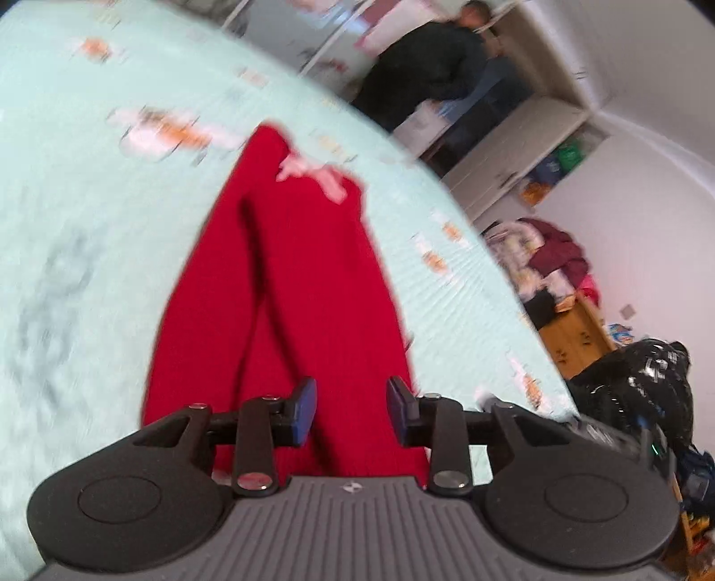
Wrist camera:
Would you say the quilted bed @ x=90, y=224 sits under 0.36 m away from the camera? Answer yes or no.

yes

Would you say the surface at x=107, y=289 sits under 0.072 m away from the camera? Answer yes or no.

no

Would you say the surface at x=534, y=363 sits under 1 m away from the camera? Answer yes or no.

yes

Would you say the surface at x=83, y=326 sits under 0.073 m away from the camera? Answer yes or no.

no

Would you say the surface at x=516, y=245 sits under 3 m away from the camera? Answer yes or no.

yes

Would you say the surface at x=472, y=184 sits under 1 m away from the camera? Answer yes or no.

no

